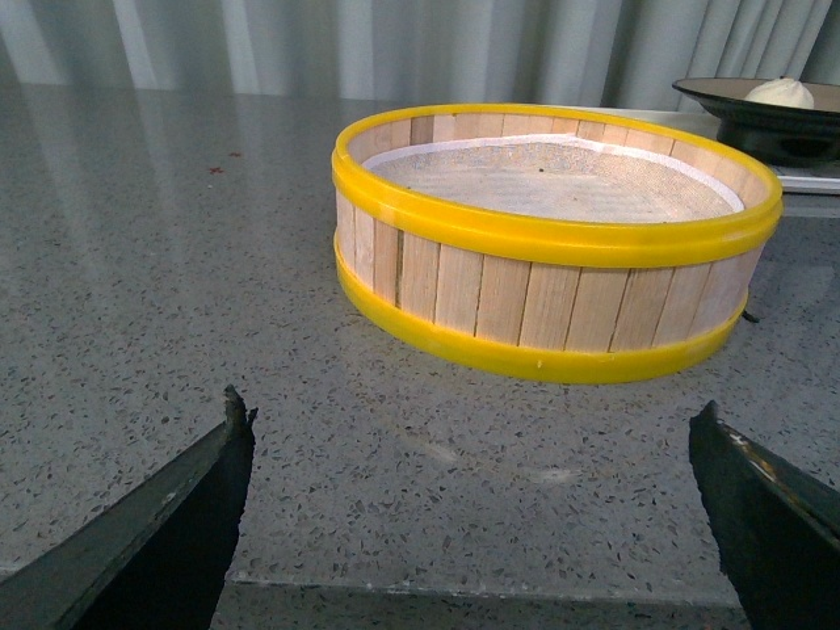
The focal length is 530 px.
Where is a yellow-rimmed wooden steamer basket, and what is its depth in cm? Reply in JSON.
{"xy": [523, 295], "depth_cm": 19.5}
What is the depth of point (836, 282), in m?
0.30
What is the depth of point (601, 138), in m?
0.36
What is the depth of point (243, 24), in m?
0.67
